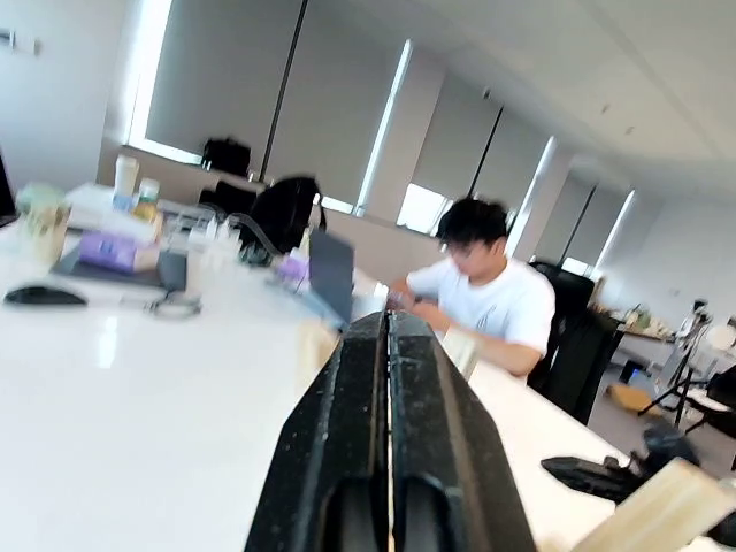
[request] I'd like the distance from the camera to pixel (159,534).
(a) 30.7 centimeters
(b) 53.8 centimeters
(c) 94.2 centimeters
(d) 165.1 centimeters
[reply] a
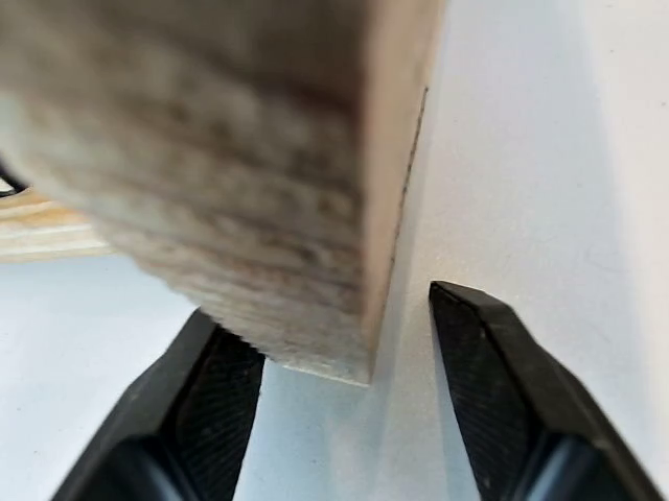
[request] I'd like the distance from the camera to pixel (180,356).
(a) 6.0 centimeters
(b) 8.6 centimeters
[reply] a
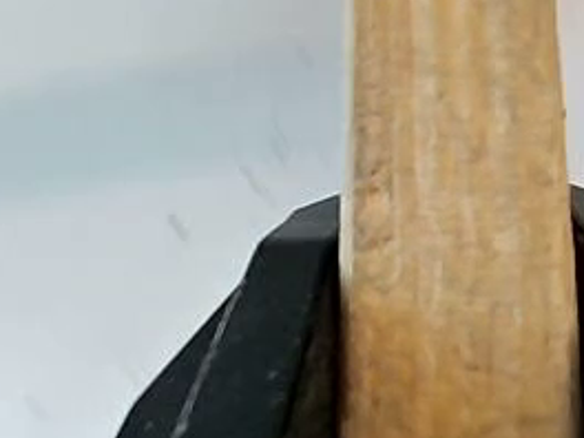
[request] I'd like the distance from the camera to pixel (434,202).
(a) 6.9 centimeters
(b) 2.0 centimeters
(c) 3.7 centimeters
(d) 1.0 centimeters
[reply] a
